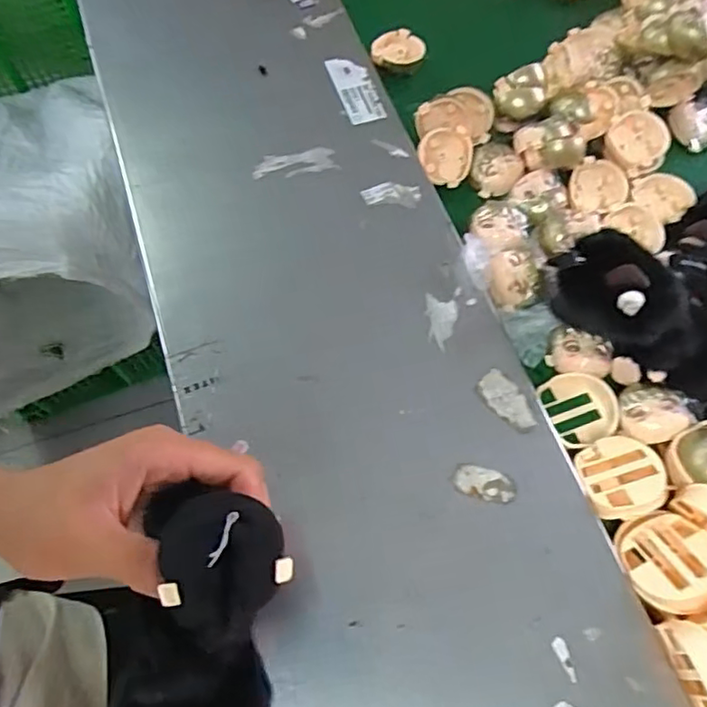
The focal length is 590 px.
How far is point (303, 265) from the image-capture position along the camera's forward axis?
1.497ft

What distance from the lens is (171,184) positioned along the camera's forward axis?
488mm

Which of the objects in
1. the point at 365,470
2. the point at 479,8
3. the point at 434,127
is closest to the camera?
the point at 365,470

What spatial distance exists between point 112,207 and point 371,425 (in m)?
0.447

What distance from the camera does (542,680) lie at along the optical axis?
1.132ft

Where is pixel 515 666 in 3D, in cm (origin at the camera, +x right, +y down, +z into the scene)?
(9.6, 18.5, 34.8)

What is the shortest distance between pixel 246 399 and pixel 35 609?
0.854 feet

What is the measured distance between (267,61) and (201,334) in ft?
0.894

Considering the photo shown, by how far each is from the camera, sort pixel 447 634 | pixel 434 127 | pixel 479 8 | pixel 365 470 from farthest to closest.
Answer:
pixel 479 8 > pixel 434 127 > pixel 365 470 > pixel 447 634

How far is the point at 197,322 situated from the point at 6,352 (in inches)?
14.87

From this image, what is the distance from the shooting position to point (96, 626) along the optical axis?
47.0 cm

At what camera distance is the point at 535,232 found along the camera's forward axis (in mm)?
491

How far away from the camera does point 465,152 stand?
1.689 ft

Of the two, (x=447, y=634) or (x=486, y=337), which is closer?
(x=447, y=634)

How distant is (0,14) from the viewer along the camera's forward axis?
1.029m

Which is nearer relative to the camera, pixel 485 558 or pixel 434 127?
pixel 485 558

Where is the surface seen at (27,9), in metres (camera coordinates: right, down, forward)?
(-0.574, -0.606, 1.038)

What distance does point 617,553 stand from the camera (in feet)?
1.246

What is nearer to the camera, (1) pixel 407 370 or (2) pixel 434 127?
(1) pixel 407 370

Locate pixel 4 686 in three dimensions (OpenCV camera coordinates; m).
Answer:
(-0.249, 0.237, 0.420)

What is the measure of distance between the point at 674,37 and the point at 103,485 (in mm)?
561

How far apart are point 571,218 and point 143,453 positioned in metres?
0.378

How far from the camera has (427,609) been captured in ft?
1.178
